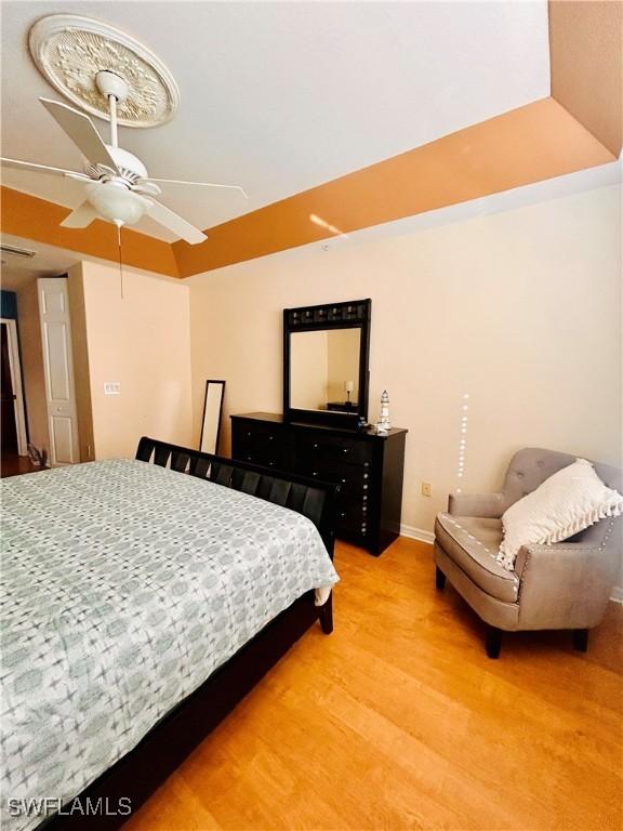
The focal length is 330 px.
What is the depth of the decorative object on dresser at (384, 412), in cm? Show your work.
Endpoints: (383, 390), (383, 434)
Real span ≈ 34.1 cm
Apparent span = 434 - 390 = 44 px
Depth = focal length · real span / apparent span = 330 · 34.1 / 44 = 255.8 cm
